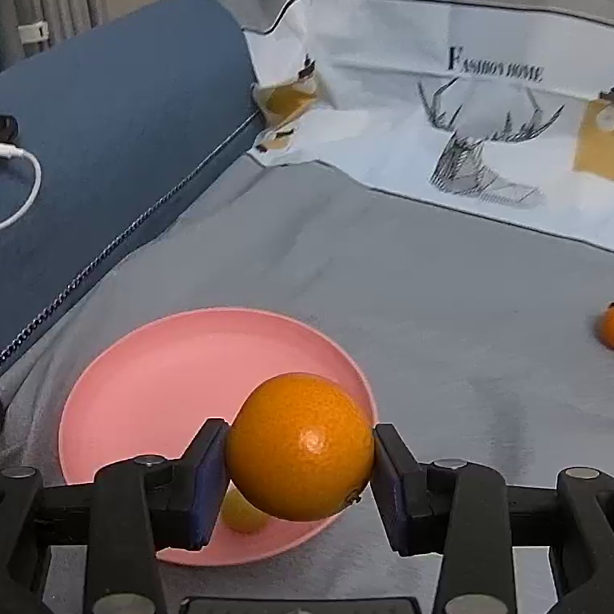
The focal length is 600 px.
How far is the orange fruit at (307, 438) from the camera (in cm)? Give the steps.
Physical size ~ 3.2 cm
Opposite edges: (264, 512), (338, 386)
Size in pixels = sqrt((338 - 264)**2 + (512 - 386)**2) = 146 px
Depth = focal length * physical size / size in pixels = 600 * 3.2 / 146 = 13.2 cm
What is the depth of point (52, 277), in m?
0.424
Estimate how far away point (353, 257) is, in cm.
52.5
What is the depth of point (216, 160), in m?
0.625
